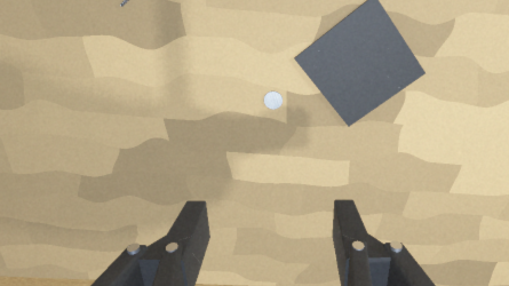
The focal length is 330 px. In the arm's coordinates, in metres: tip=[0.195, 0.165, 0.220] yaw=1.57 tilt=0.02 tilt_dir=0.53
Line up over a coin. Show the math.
Coin: pixel (272, 100)
Going straight down, the gripper lands at: (278, 94)
Error right in the picture ≈ -0.007 m
Error up in the picture ≈ -0.006 m
Picture right, in the arm's axes = (cos(yaw), sin(yaw)) = (cos(1.57), sin(1.57)) = (0.001, 1.000)
Picture up, in the arm's axes = (-sin(yaw), cos(yaw)) = (-1.000, 0.001)
Move = error right × picture right + error up × picture up = -0.007 × (0.001, 1.000) + (-0.006) × (-1.000, 0.001) = (0.006, -0.007) m
Goal = tip + move = (0.195, 0.165) + (0.006, -0.007) = (0.201, 0.158) m
Distance to move = √(0.006² + (-0.007)²) = 0.009 m
Lined up to begin with (within 0.02 m)? 0.009 < 0.02, so yes
